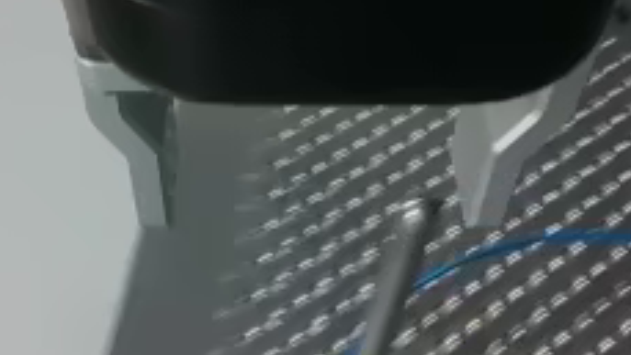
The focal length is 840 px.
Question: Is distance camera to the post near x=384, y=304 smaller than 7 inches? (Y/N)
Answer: N.

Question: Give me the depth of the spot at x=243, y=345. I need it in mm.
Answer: 379 millimeters.

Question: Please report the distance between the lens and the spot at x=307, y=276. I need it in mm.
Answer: 403 millimeters.

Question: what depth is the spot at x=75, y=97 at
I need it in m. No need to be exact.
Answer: 0.47 meters.

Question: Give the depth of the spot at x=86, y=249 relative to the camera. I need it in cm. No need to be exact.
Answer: 40 centimeters.

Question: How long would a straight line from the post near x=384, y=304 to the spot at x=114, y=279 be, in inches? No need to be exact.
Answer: 7 inches.

